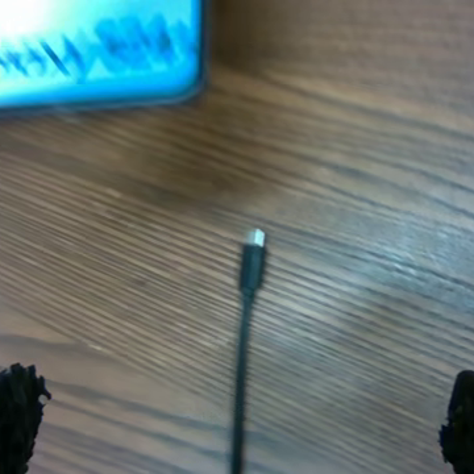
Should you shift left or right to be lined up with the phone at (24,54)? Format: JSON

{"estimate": "left"}

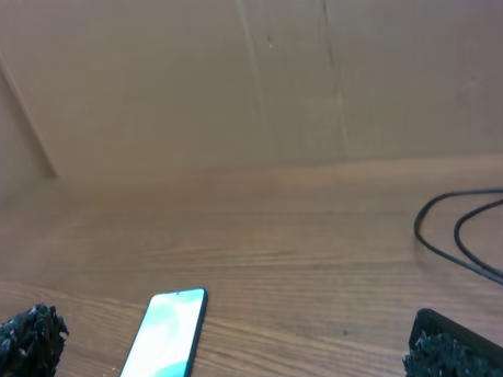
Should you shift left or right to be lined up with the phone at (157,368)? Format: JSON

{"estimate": "left"}

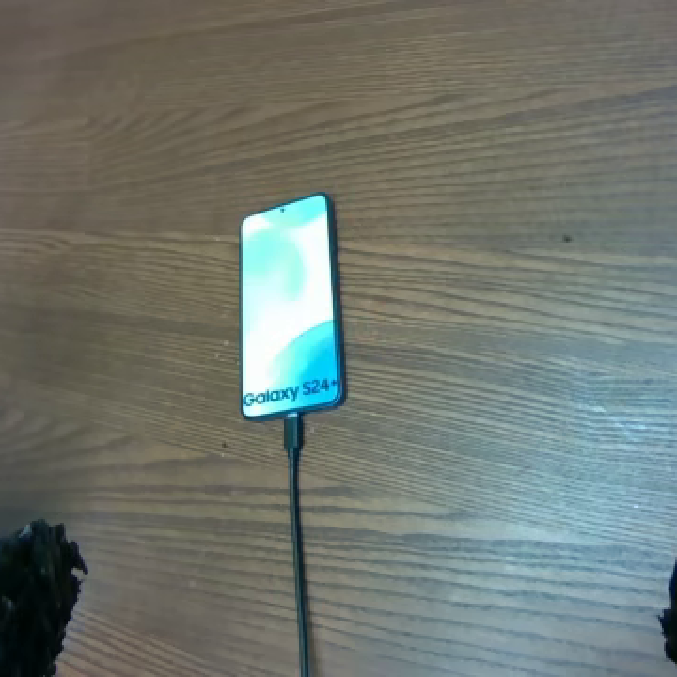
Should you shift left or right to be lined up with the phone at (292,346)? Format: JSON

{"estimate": "left"}

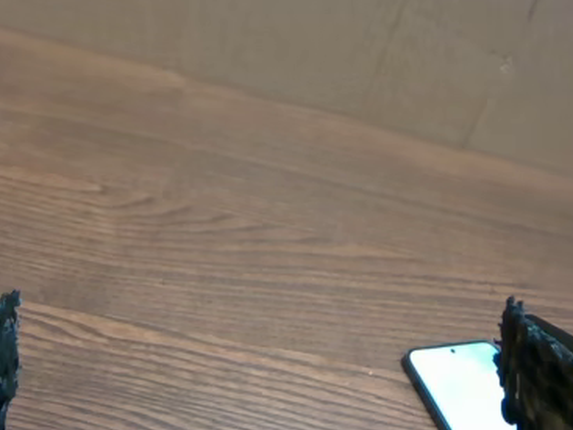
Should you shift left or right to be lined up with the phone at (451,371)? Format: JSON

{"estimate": "right"}

